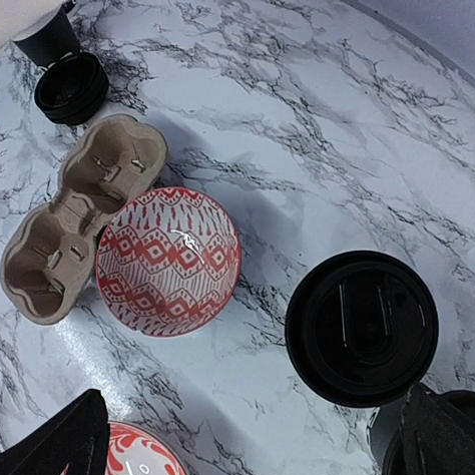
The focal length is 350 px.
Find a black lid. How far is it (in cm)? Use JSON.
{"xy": [362, 320], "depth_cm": 17.1}
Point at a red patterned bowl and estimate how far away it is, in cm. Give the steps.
Pixel: (167, 261)
Opposite edges: (168, 187), (168, 336)
Apparent size = 336 - 187 = 149 px
Actual size: about 11.7 cm
Depth = focal length * actual size / apparent size = 350 * 11.7 / 149 = 27.5 cm
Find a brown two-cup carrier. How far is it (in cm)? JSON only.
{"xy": [114, 164], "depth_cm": 33.8}
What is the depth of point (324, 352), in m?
0.169
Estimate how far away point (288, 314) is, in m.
0.186
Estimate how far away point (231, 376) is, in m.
0.280
